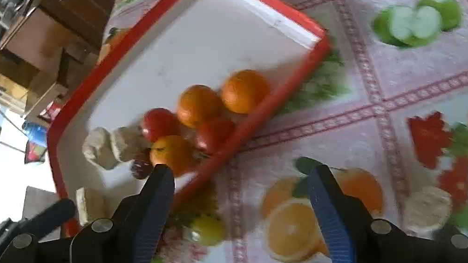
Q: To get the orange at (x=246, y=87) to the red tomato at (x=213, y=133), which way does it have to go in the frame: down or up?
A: down
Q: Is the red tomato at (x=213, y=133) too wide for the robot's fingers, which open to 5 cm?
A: No
